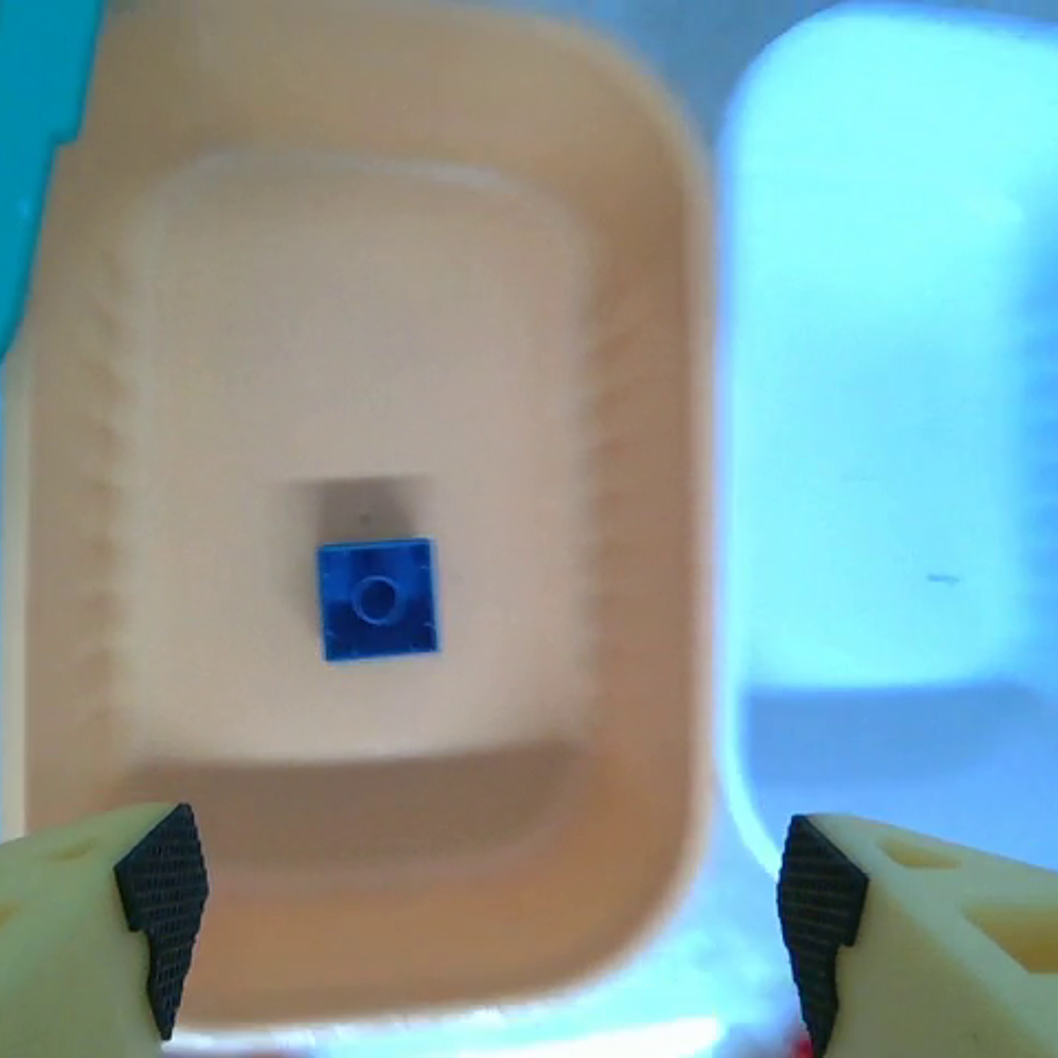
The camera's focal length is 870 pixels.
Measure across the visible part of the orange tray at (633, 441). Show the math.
True size ~ 15.9 cm
Edge pixels: (23, 514), (706, 514)
Size in the image = 706 - 23 = 683 px
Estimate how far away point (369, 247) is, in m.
0.263
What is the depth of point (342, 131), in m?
0.245
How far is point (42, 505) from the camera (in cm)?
19.6
